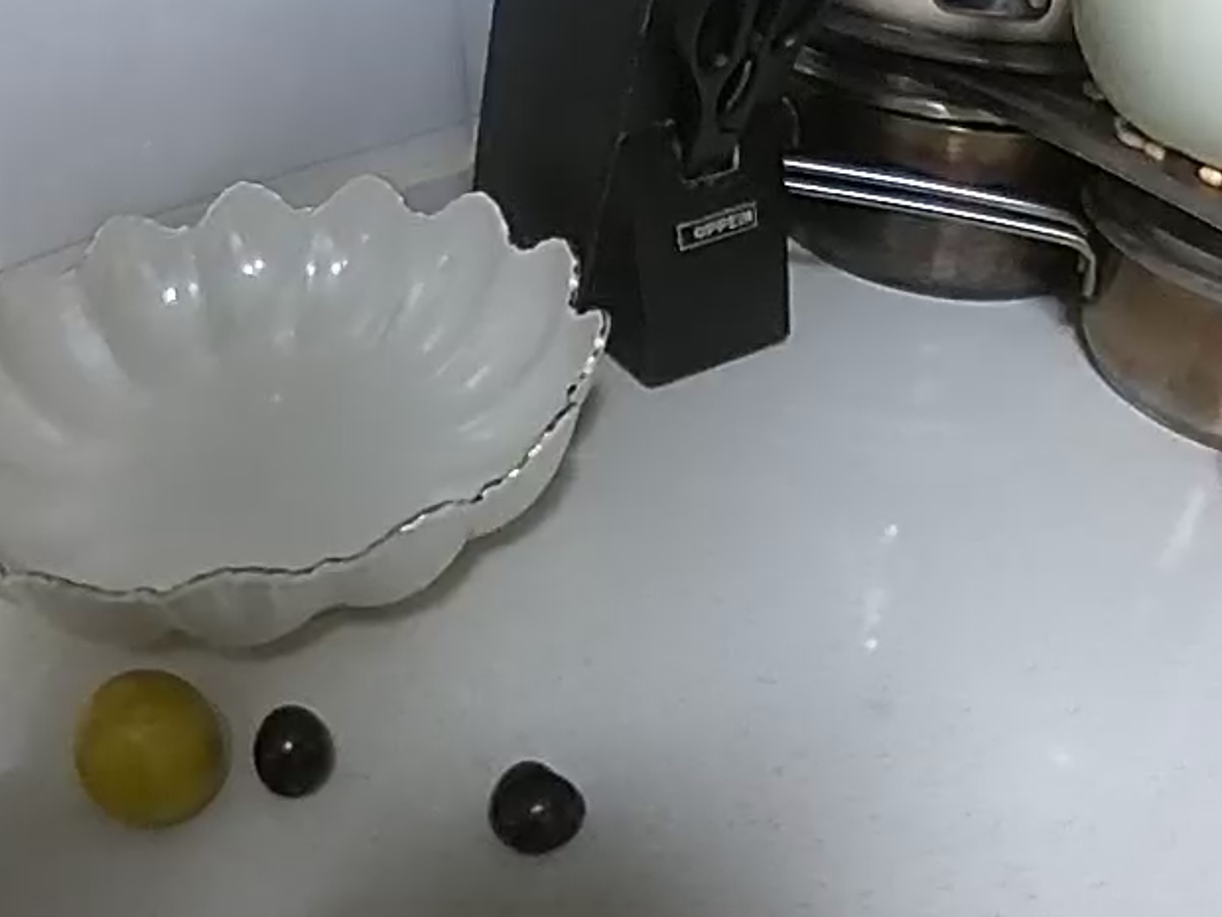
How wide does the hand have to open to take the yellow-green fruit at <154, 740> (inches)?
around 1.9 inches

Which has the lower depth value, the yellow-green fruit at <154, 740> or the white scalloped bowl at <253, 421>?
the yellow-green fruit

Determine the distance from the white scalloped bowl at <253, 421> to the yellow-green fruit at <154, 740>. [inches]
around 8.0 inches

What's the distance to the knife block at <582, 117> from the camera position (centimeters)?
around 47.9 centimeters

